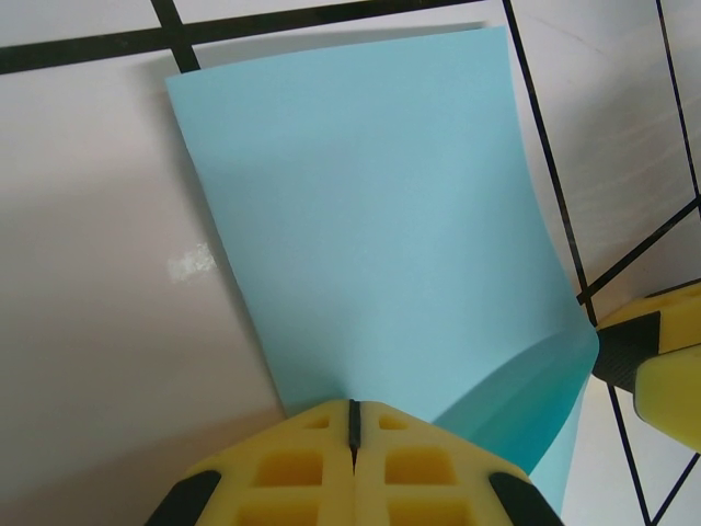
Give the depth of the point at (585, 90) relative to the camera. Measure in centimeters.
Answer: 15.1 cm.
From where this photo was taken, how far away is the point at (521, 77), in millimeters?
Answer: 133 mm or so.
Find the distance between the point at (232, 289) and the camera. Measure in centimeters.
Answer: It's roughly 8.5 cm from the lens.
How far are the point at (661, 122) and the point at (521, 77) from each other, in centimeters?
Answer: Somewhere around 9.1 cm.
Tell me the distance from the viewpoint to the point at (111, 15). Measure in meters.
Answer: About 0.075 m.
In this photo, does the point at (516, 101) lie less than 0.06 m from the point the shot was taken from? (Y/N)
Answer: N
